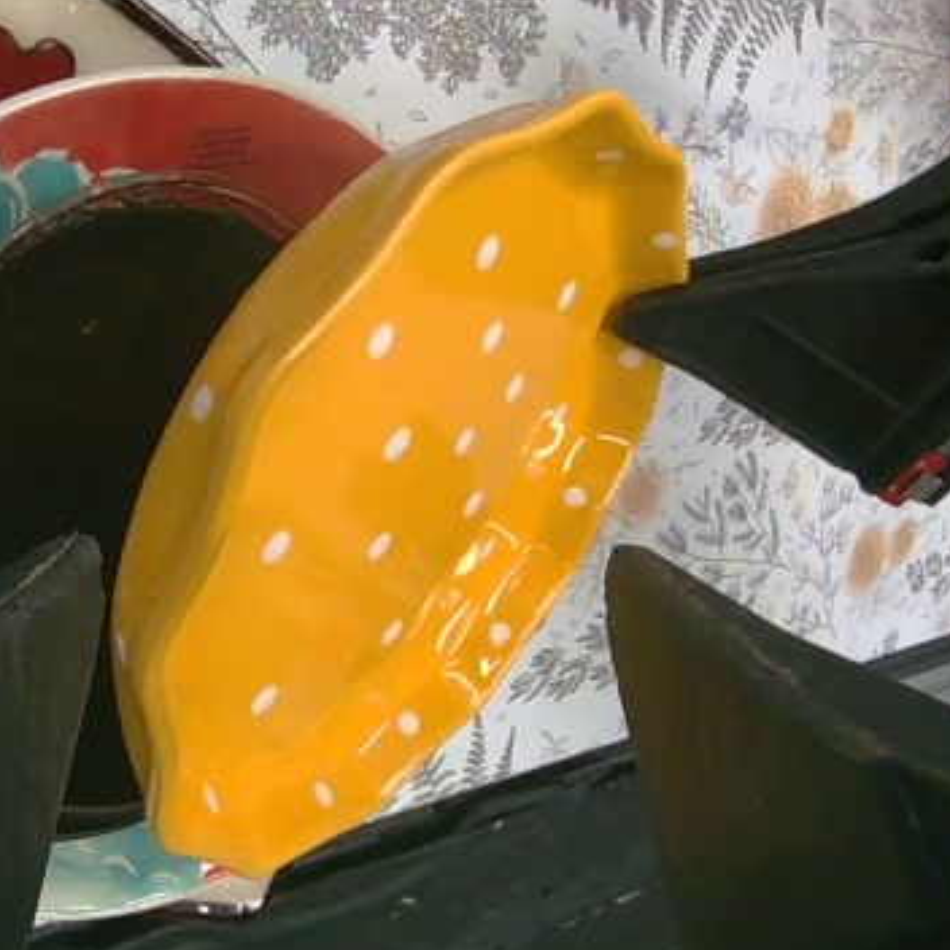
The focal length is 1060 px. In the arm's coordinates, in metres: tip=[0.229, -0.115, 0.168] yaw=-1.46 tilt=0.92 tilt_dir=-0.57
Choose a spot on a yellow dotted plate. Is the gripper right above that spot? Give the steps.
Yellow dotted plate: pixel (395, 449)
Where the gripper would land: (224, 509)
Error right in the image ~ 0.068 m
Error up in the image ~ -0.006 m (measured parallel to the ground, though from here the point appears above the landing spot)
Image right, in the arm's axes = (cos(yaw), sin(yaw)) = (cos(-1.46), sin(-1.46)) = (0.111, -0.994)
Image up, in the arm's axes = (-sin(yaw), cos(yaw)) = (0.994, 0.111)
Move = error right * image right + error up * image up = 0.068 * (0.111, -0.994) + (-0.006) * (0.994, 0.111) = (0.002, -0.068) m
Goal = tip + move = (0.229, -0.115) + (0.002, -0.068) = (0.231, -0.183) m
Distance to move = sqrt(0.002**2 + (-0.068)**2) = 0.068 m
Lined up (within 0.02 m)? 0.068 >= 0.02, so no
